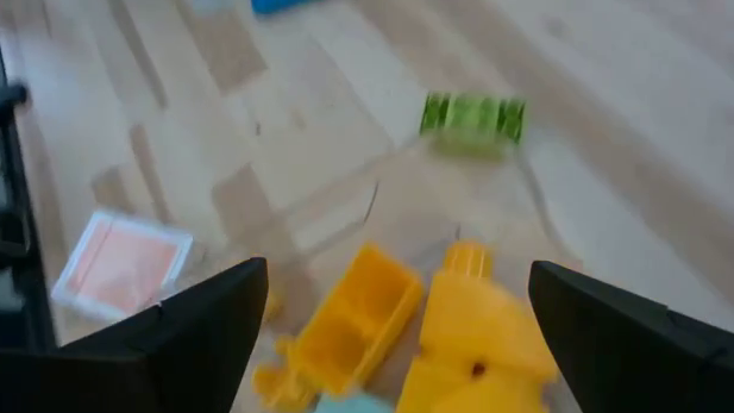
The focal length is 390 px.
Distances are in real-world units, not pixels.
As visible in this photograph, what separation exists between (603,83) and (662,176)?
73 millimetres

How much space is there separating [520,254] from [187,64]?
31.9 centimetres

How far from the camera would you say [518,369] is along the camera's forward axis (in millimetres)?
179

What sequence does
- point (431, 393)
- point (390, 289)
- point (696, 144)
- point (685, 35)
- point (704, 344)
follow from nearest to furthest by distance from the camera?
point (704, 344)
point (431, 393)
point (390, 289)
point (696, 144)
point (685, 35)

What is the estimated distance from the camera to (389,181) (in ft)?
0.867

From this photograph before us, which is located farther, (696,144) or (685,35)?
(685,35)

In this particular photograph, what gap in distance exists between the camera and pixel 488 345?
0.183m

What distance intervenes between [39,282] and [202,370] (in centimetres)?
31.0

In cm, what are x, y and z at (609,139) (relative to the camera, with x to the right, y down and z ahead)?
(15.3, -4.2, 24.4)

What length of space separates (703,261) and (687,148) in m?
0.069

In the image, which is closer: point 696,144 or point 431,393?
point 431,393

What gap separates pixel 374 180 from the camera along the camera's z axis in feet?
0.876

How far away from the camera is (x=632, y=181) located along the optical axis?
0.232 meters

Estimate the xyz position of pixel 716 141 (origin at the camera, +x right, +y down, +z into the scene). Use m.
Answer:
(0.209, -0.039, 0.230)

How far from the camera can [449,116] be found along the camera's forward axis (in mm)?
246

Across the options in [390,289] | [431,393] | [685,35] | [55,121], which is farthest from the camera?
[55,121]

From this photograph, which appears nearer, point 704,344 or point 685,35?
point 704,344

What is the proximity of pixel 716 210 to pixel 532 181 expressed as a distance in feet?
0.321

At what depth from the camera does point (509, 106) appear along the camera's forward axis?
244 millimetres

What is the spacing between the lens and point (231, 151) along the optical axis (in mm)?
300

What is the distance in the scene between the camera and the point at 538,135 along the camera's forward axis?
0.254 metres

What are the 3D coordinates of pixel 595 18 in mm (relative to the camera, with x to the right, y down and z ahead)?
(164, -135, 278)

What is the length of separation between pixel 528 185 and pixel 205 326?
0.220m
